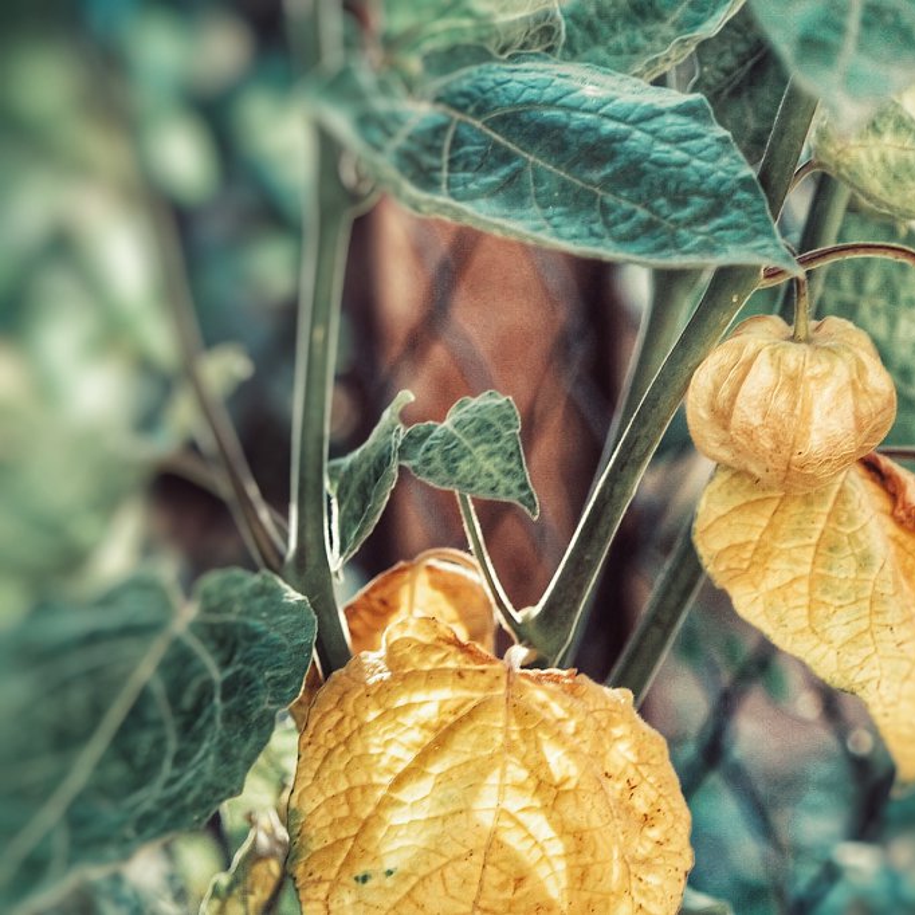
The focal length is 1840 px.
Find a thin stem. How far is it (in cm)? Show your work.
Location: (663, 405)
Opposite edges: (538, 648), (811, 101)
Size in pixels = √((811 − 538)² + (648 − 101)²) = 611 px
Real size ≈ 9.0 cm
Depth = focal length × real size ÷ size in pixels = 1840 × 9.0 ÷ 611 = 27.1 cm
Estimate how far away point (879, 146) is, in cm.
25.7
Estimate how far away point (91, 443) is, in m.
0.25
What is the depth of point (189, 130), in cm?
33.1
